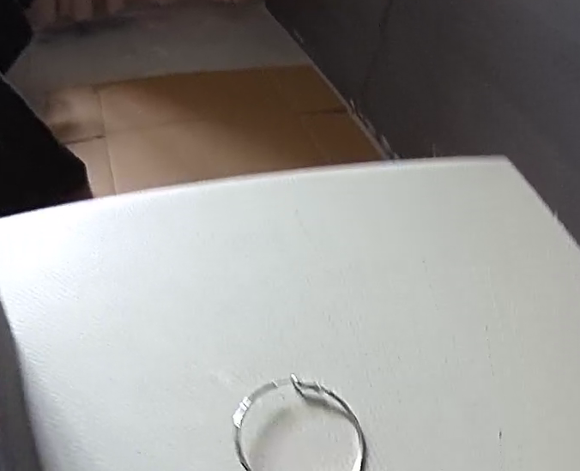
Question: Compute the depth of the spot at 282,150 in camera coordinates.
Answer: about 41.8 in

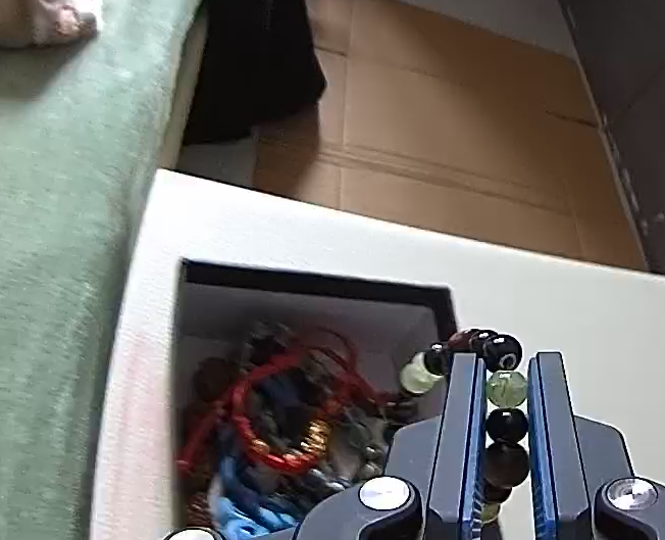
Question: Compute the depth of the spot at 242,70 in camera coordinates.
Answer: about 29.1 in

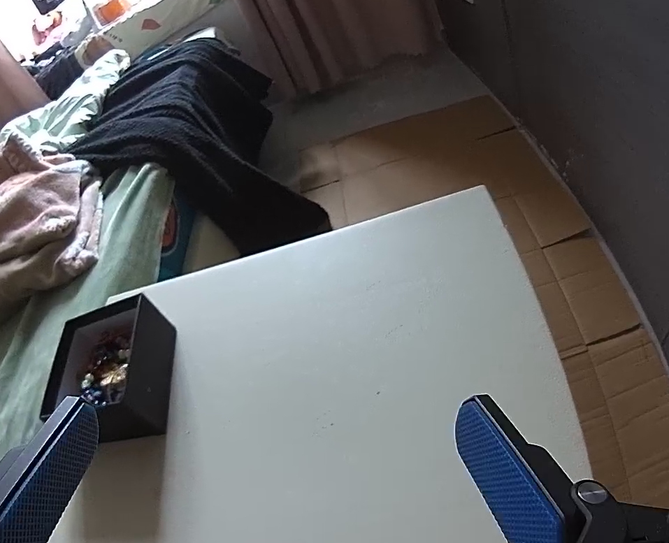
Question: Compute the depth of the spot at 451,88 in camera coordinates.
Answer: about 53.2 in

